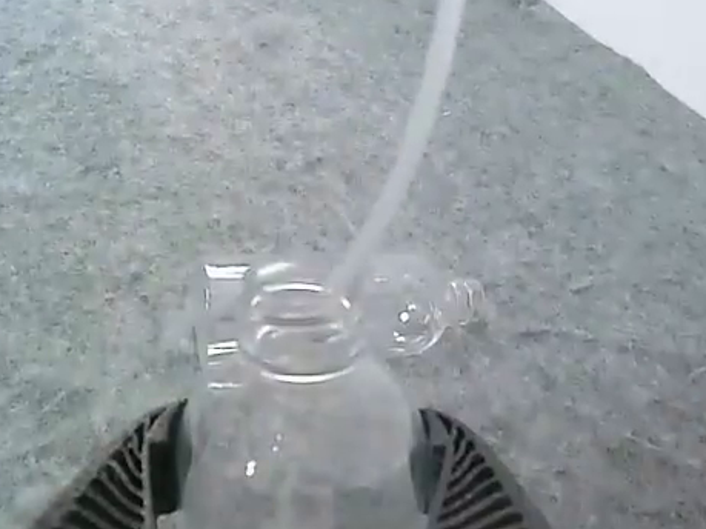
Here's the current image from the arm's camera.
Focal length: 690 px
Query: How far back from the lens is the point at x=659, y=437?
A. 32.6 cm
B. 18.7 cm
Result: A.
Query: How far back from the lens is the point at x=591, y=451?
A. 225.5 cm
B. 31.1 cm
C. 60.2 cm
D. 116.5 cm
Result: B.
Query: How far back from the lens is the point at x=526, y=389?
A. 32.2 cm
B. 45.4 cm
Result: A.
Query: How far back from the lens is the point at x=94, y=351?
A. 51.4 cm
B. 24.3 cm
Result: B.
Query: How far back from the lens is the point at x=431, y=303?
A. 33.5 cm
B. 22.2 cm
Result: A.
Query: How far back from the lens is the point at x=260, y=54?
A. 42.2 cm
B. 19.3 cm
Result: A.
